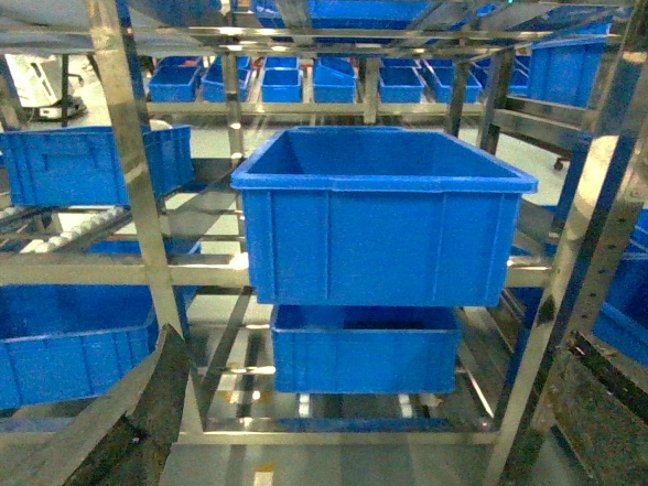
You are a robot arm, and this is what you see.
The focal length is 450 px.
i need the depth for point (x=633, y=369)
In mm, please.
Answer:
97
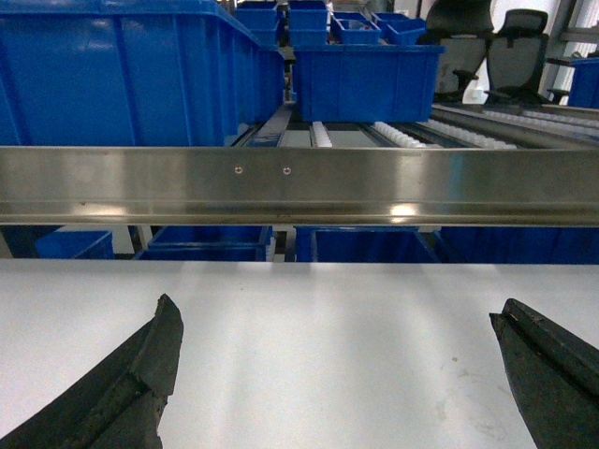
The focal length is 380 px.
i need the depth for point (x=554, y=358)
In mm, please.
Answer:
80
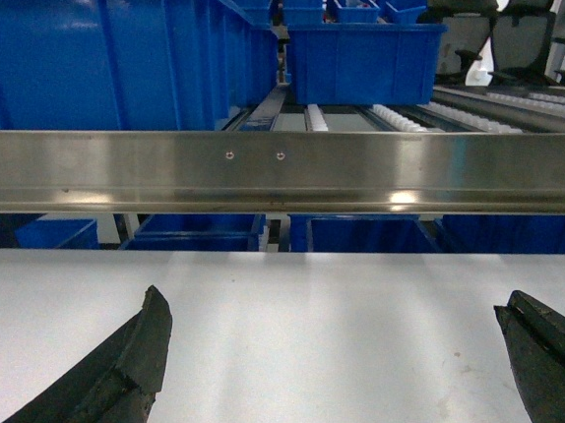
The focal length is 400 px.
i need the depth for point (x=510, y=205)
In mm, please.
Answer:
470
